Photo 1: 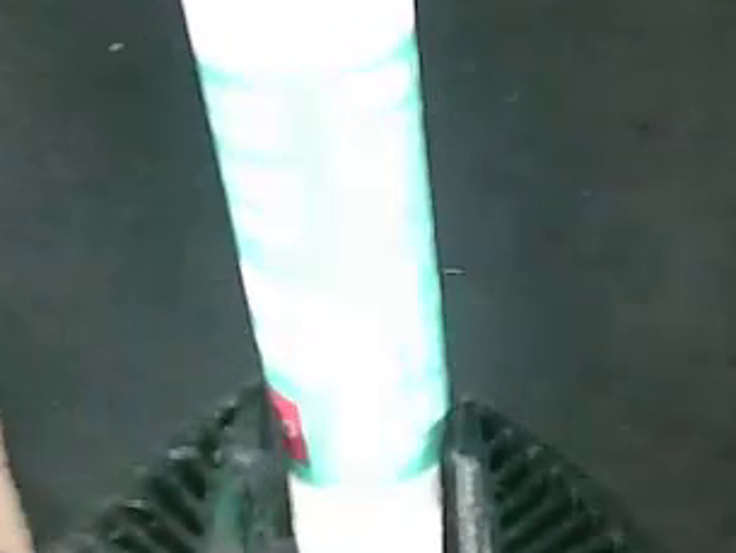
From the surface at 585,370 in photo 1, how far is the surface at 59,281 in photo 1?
Roughly 10.7 cm.
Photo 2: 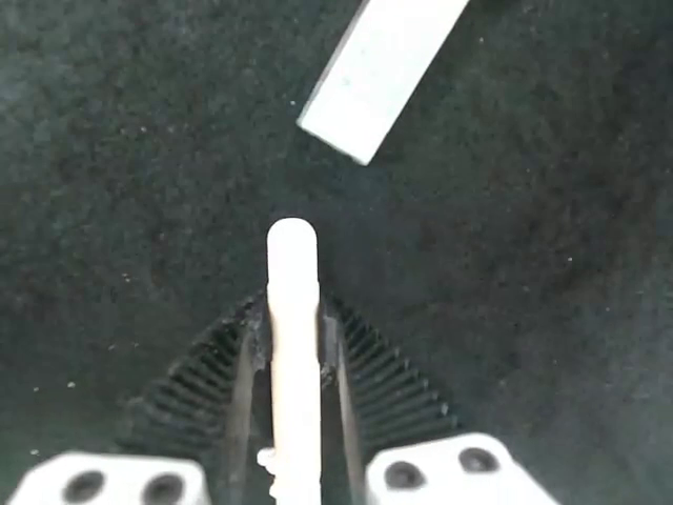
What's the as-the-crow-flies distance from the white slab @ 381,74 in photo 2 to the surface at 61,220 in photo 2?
Somewhere around 8.5 cm.
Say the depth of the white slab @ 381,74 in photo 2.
10.7 cm or so.
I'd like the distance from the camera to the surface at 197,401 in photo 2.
That's 9.3 cm.
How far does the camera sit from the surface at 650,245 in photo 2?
Somewhere near 12.7 cm.
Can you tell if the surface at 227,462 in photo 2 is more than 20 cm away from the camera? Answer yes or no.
no
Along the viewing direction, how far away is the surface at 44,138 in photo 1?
Estimated at 20.7 cm.
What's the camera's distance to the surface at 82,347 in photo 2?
About 12.7 cm from the camera.
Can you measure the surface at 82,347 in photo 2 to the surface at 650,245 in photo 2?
Around 15.4 cm.
